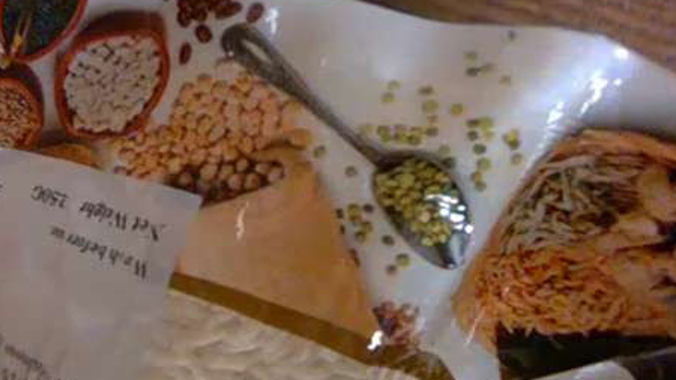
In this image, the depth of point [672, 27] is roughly 8.9 cm.
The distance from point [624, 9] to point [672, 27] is 0.9 cm.
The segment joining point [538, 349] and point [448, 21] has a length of 5.4 cm.
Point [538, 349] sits 7.2 cm from the camera.
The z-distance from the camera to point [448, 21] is 8.7 cm.
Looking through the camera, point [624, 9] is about 8.8 cm away.
